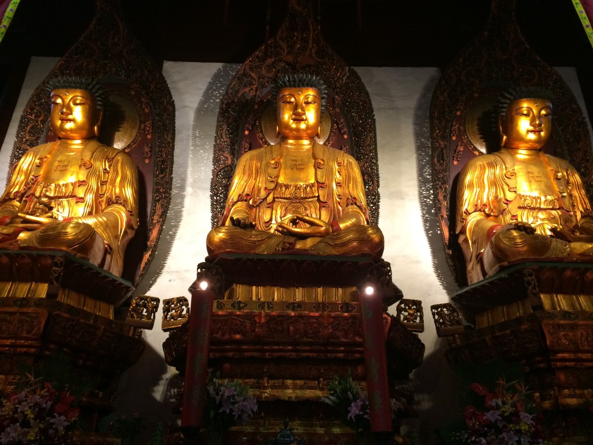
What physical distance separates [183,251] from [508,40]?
9.80 feet

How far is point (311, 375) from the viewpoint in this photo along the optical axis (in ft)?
9.39

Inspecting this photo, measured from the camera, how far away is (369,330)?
203cm

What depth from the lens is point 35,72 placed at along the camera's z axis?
529 cm

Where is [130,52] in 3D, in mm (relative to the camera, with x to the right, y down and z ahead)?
(-1319, -1347, 4812)

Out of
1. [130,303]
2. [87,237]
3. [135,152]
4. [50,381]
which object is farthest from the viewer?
[135,152]

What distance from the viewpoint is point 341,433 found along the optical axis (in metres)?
2.66

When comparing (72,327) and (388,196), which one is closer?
(72,327)

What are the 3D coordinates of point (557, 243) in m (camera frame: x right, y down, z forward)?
(1.45, 0.11, 3.37)

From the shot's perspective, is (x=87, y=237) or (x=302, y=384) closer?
(x=302, y=384)

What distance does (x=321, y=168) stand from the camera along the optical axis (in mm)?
4340

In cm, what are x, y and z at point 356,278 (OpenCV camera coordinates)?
(33, 31, 337)

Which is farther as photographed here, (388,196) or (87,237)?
(388,196)

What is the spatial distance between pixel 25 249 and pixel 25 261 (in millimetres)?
134

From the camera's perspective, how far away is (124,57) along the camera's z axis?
190 inches

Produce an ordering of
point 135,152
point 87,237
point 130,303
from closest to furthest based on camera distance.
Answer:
point 87,237 → point 130,303 → point 135,152

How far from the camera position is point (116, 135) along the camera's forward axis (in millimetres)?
4914

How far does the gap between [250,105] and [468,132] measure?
1.77 meters

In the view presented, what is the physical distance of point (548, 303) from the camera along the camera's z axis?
124 inches

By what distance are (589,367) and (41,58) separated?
4.90 metres

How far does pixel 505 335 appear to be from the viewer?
310 cm

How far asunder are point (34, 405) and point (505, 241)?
8.06 ft

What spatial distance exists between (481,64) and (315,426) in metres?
3.32
